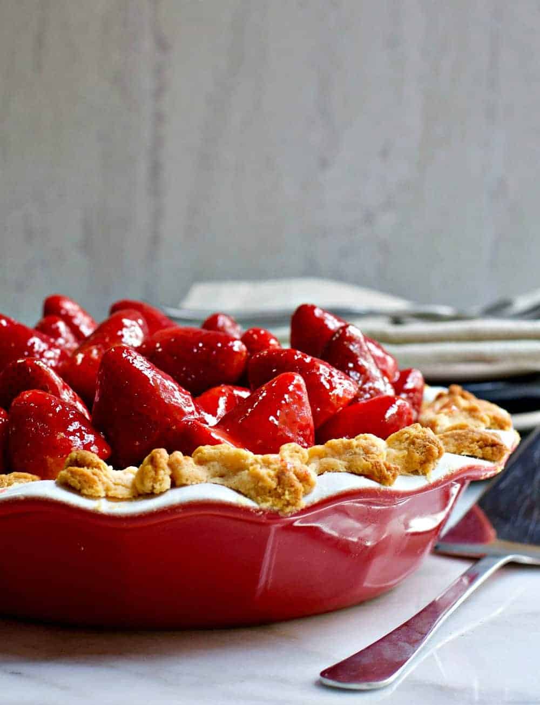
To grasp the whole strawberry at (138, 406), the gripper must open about 3.9 cm.
